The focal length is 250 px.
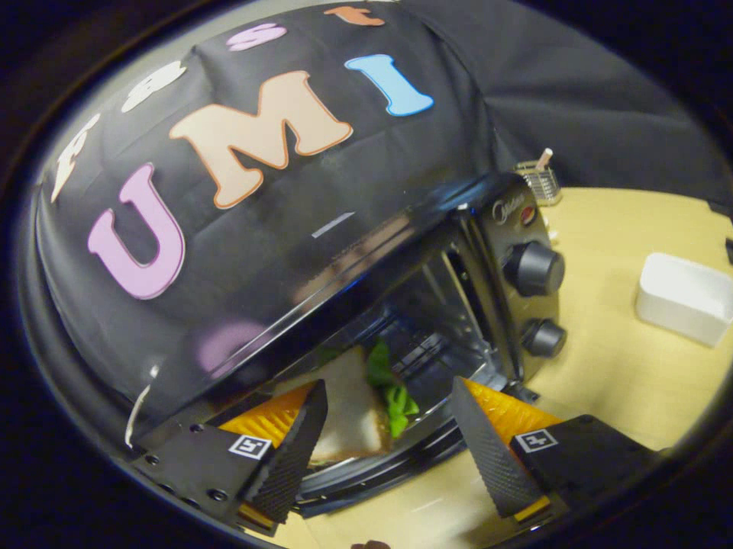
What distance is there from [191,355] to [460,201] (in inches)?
27.70

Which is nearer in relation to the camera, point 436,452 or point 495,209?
point 495,209

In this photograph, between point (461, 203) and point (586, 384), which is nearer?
point (461, 203)

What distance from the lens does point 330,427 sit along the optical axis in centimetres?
12.2

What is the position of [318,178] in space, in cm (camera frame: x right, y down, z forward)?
(-11.4, -25.0, 52.6)

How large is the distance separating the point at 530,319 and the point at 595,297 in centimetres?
17.7

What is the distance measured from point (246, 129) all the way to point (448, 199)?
55.8 centimetres

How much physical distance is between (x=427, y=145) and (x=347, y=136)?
8.83 inches

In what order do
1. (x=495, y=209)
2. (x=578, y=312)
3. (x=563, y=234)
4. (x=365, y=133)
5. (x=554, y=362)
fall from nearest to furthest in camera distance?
(x=495, y=209)
(x=554, y=362)
(x=578, y=312)
(x=563, y=234)
(x=365, y=133)

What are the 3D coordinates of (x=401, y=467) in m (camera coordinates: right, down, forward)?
(0.022, 0.174, 0.138)

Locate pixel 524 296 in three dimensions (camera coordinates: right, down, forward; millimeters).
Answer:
(90, 14, 121)

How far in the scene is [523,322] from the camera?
0.420ft

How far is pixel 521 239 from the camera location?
0.112 metres

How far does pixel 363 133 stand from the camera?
1.735ft

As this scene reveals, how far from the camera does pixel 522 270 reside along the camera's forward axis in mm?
113

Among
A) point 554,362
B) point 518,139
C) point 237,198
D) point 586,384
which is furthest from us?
point 518,139

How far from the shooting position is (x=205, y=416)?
3.11 inches

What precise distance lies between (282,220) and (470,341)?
1.599 ft

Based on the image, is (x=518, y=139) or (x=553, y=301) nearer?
(x=553, y=301)

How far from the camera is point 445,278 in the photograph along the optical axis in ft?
0.438

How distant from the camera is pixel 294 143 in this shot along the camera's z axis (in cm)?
48.2

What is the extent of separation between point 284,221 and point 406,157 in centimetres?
35.8

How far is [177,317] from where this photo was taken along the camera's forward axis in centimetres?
47.9
